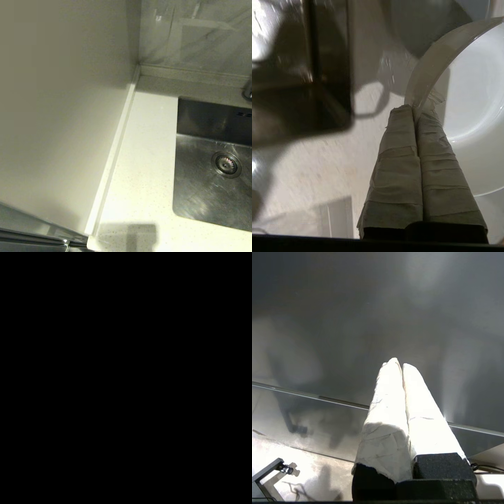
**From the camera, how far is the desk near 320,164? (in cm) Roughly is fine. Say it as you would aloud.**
Twenty-nine centimetres

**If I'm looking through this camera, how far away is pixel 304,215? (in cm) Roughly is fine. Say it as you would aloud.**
Thirty-one centimetres

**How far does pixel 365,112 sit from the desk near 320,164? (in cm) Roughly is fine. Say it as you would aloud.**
Nine centimetres

